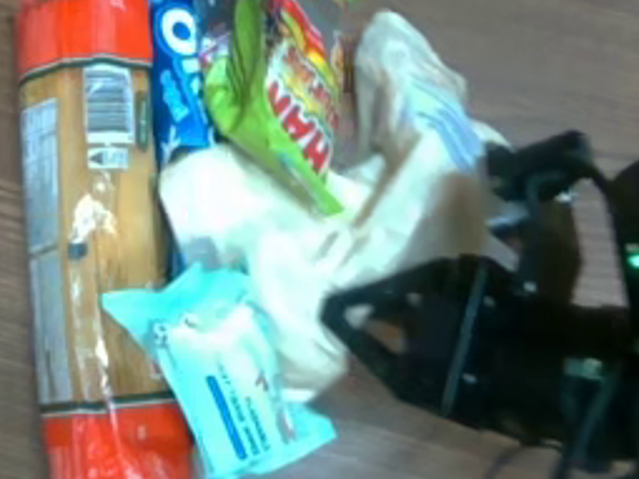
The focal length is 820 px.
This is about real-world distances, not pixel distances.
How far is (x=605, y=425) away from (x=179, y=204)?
0.227 m

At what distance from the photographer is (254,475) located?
1.344ft

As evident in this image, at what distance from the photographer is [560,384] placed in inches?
13.09

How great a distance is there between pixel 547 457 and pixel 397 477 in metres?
0.084

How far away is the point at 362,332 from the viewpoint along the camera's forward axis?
0.408 m

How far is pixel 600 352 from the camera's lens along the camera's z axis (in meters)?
0.329

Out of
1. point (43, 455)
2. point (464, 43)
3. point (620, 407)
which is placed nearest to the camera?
point (620, 407)

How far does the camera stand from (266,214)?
42.8 cm

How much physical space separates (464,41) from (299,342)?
0.219 m

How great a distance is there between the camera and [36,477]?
42.5 centimetres

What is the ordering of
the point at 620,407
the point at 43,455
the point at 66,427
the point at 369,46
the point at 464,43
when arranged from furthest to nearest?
the point at 464,43 → the point at 369,46 → the point at 43,455 → the point at 66,427 → the point at 620,407

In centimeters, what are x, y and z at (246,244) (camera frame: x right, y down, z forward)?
(-3.9, 0.2, 42.3)

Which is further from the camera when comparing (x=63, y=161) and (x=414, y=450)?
(x=414, y=450)

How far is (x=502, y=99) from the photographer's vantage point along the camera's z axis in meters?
0.512

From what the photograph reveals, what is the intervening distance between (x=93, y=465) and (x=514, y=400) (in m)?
0.193

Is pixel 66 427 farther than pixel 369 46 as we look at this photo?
No

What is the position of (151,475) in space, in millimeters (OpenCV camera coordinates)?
(-81, 113, 391)

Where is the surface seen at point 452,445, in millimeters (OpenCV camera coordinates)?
(69, 111, 468)

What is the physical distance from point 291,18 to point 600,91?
223 mm

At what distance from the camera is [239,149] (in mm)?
427

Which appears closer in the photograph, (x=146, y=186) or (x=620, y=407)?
(x=620, y=407)

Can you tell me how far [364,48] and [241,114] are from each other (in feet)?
0.314

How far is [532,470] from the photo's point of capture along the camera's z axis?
47.3 centimetres
